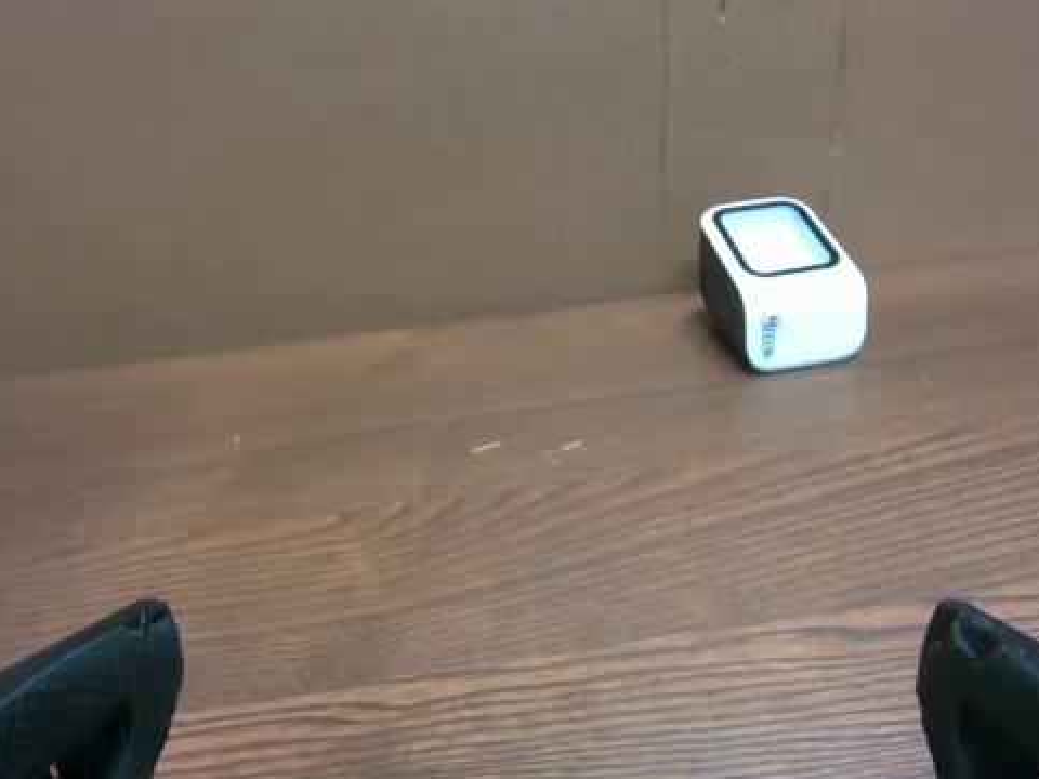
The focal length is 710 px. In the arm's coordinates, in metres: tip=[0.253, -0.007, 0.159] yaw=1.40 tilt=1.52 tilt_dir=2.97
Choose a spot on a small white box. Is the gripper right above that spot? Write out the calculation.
Small white box: at (782, 282)
Spot straight below the gripper: below the picture
Offset right in the picture ≈ 0.161 m
Offset up in the picture ≈ 0.386 m
Picture right, in the arm's axes = (cos(yaw), sin(yaw)) = (cos(1.40), sin(1.40)) = (0.170, 0.985)
Picture up, in the arm's axes = (-sin(yaw), cos(yaw)) = (-0.985, 0.170)
Move = offset right × picture right + offset up × picture up = 0.161 × (0.170, 0.985) + 0.386 × (-0.985, 0.170) = (-0.353, 0.224) m
Target = tip + move = (0.253, -0.007) + (-0.353, 0.224) = (-0.100, 0.217) m
Distance to move = √((-0.353)² + 0.224²) = 0.418 m
Lined up (within 0.02 m)? 0.418 ≥ 0.02, so no
